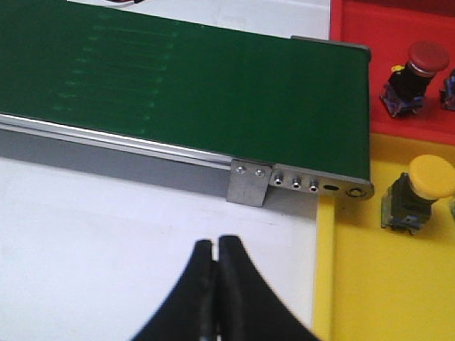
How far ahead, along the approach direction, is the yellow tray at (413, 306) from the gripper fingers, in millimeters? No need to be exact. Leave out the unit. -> 193
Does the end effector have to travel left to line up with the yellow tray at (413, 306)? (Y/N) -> N
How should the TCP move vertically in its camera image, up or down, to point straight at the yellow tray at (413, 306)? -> down
